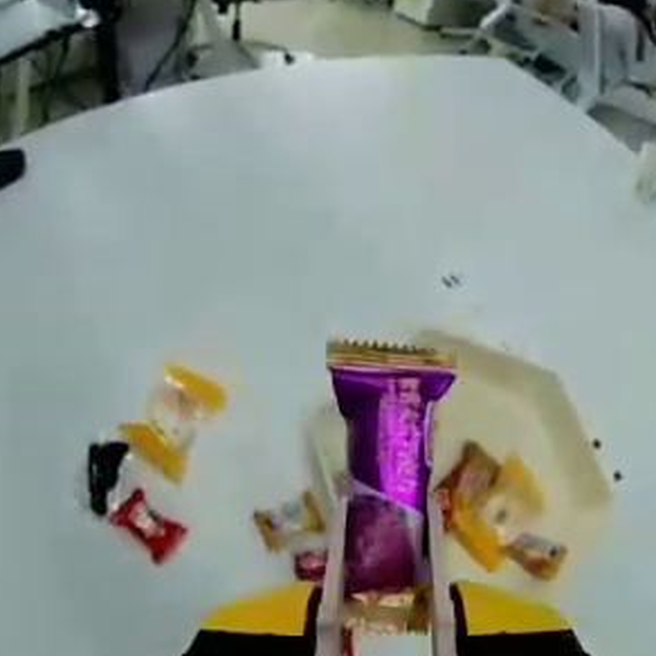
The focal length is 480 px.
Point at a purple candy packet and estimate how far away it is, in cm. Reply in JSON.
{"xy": [387, 383], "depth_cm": 13.9}
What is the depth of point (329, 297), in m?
0.395
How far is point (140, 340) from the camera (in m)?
0.335
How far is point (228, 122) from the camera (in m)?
0.517
